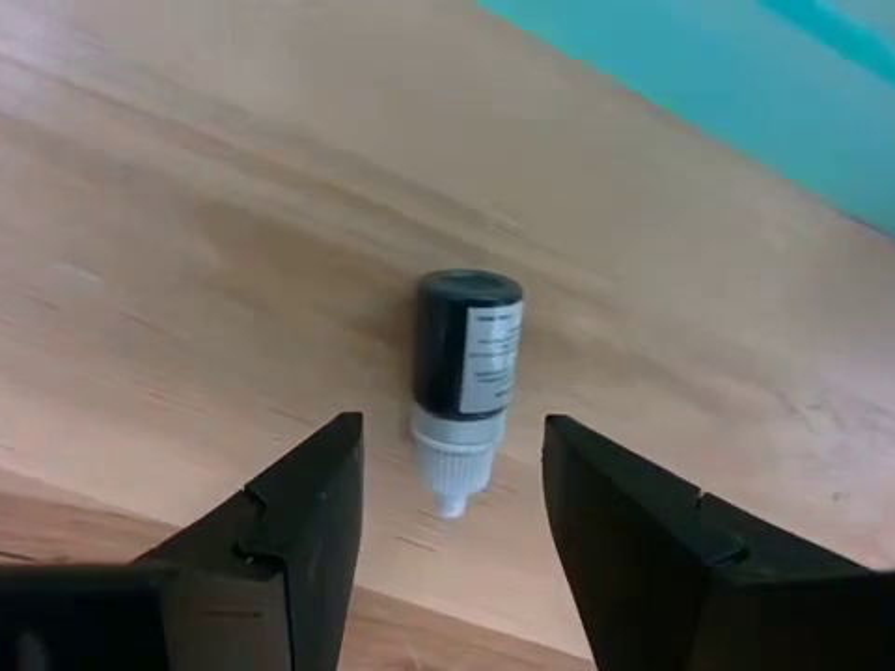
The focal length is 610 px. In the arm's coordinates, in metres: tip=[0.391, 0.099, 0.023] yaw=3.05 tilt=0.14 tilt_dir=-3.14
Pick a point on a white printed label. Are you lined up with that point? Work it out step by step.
White printed label: at (491, 323)
Where the gripper would land: (462, 444)
Gap right in the image ≈ 0.004 m
Gap up in the image ≈ 0.023 m
Image right, in the arm's axes = (cos(yaw), sin(yaw)) = (cos(3.05), sin(3.05)) = (-0.996, 0.091)
Image up, in the arm's axes = (-sin(yaw), cos(yaw)) = (-0.091, -0.996)
Move = gap right × image right + gap up × image up = 0.004 × (-0.996, 0.091) + 0.023 × (-0.091, -0.996) = (-0.006, -0.023) m
Target = tip + move = (0.391, 0.099) + (-0.006, -0.023) = (0.385, 0.076) m
Distance to move = √((-0.006)² + (-0.023)²) = 0.024 m
Lined up (within 0.02 m)? 0.024 ≥ 0.02, so no
